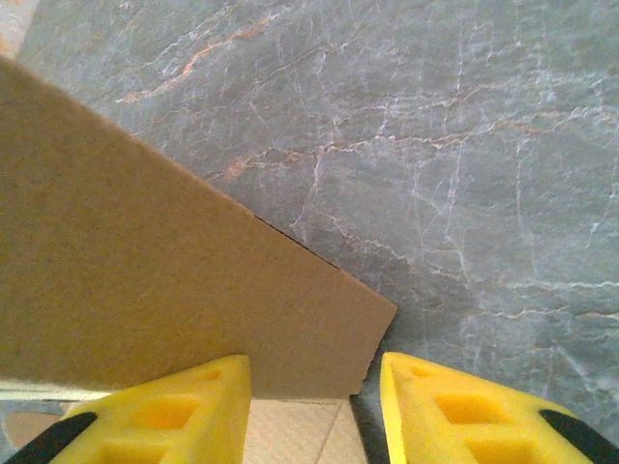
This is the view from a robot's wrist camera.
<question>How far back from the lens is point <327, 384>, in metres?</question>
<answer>0.132 metres</answer>
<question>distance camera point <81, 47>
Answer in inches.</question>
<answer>16.4 inches</answer>
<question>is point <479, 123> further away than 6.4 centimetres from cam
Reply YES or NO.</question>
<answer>YES</answer>
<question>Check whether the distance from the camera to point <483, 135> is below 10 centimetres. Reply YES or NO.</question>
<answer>NO</answer>
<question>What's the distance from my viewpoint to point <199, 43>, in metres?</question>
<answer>0.284 metres</answer>
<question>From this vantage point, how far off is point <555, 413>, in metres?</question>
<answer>0.063 metres</answer>
